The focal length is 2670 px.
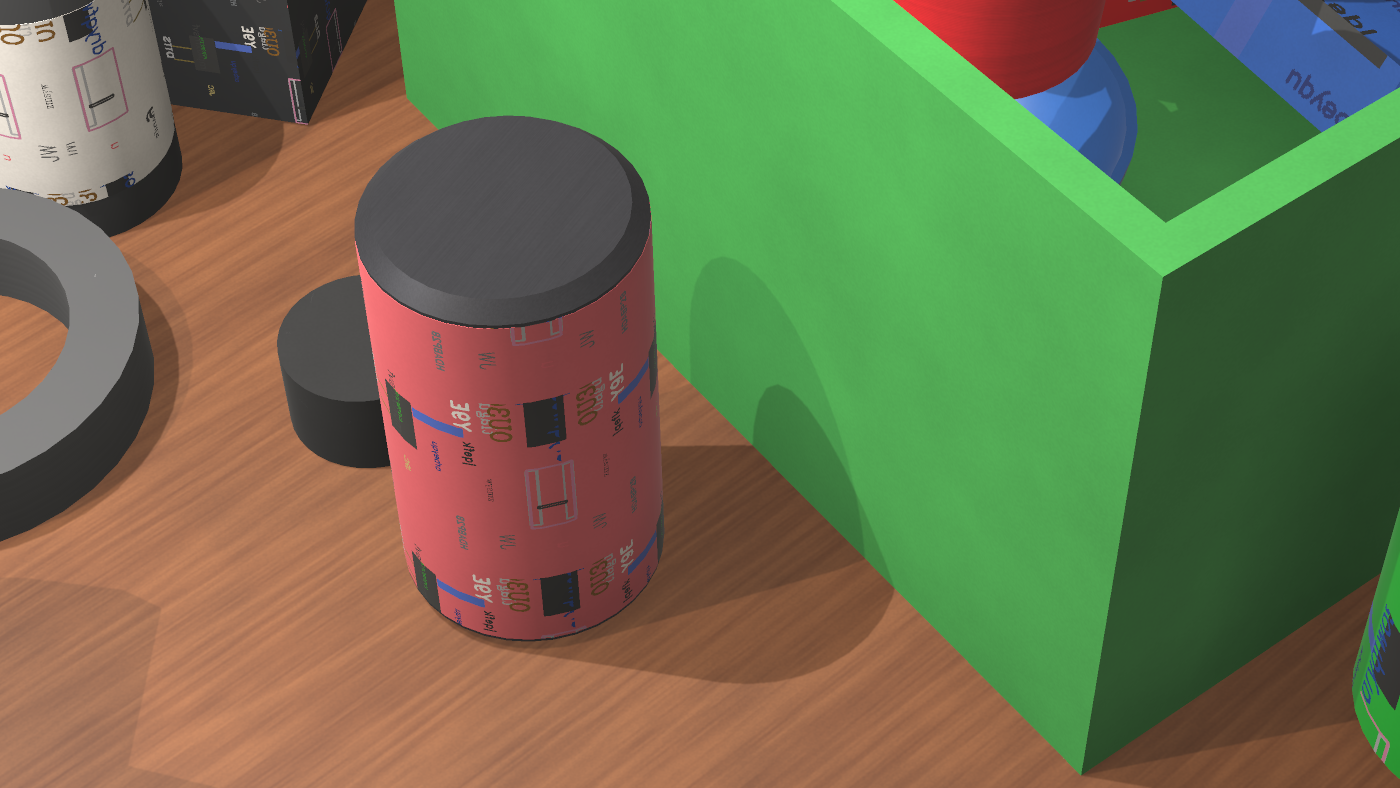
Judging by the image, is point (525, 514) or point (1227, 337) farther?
point (525, 514)

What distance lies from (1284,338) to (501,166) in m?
0.176

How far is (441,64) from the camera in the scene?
2.493 ft

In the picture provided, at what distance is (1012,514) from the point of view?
1.970ft

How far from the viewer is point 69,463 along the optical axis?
0.683 meters

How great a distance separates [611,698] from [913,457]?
0.314ft

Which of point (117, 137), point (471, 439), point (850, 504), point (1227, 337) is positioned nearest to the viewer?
point (1227, 337)

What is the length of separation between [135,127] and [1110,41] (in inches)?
11.38

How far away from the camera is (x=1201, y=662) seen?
635 mm

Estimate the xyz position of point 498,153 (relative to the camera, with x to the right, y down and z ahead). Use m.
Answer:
(-0.045, -0.054, 0.601)

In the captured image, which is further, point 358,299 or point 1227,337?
point 358,299

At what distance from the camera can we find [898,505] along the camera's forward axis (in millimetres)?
647

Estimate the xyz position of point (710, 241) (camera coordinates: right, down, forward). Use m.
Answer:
(0.003, -0.038, 0.666)

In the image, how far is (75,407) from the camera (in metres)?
0.683

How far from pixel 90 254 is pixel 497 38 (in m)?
0.124

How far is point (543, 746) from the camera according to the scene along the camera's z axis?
2.102ft

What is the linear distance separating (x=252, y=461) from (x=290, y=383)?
0.027m

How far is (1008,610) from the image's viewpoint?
0.624 m

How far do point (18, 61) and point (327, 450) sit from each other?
132mm

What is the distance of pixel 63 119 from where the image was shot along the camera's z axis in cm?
72.2

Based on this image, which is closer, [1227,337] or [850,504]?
[1227,337]

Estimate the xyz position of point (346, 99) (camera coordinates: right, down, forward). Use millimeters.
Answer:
(-105, -88, 795)

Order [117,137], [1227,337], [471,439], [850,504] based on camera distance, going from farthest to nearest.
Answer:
1. [117,137]
2. [850,504]
3. [471,439]
4. [1227,337]
